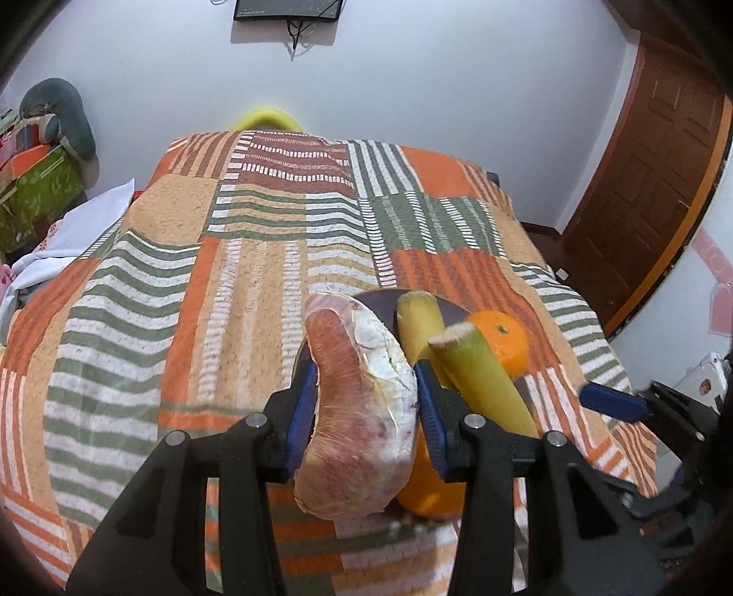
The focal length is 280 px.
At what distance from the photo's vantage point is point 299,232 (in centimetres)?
30.8

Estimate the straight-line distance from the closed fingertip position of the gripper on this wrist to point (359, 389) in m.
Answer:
0.029

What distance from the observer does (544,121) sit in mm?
1154

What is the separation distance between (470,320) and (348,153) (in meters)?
0.388

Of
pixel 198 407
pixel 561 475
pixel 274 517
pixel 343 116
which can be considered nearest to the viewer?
pixel 561 475

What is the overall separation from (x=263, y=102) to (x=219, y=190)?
0.902 meters

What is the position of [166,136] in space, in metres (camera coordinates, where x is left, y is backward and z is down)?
(0.870, -0.834, -0.684)

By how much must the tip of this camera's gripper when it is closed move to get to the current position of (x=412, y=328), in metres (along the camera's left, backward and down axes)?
(-0.033, -0.076, -0.010)

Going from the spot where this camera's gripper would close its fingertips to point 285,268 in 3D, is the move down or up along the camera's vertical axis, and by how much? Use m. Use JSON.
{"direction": "up", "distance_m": 0.061}

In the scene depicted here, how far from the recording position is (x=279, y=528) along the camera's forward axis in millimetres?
117

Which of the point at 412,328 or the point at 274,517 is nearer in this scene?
the point at 274,517

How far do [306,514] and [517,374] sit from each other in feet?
0.584

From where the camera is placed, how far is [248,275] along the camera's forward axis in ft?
0.823

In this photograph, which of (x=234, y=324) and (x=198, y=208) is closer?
(x=234, y=324)

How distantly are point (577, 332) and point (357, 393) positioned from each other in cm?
34.1

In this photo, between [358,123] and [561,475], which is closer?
[561,475]

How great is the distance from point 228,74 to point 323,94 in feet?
1.356

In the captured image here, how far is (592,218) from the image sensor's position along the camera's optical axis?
1486 mm

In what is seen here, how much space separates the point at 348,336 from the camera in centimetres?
11.4

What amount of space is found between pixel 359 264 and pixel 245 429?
9.38 inches

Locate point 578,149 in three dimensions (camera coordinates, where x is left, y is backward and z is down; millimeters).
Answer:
(-1433, -1321, -993)

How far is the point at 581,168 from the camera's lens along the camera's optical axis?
1.443 m

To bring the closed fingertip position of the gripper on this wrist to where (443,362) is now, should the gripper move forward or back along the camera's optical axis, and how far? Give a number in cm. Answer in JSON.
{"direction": "forward", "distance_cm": 3.3}

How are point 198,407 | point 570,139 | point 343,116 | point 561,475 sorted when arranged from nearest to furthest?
point 561,475, point 198,407, point 343,116, point 570,139

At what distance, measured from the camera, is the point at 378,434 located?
9.3 cm

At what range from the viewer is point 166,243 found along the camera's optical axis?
0.243m

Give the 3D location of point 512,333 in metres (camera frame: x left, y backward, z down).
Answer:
(-0.110, -0.194, 0.029)
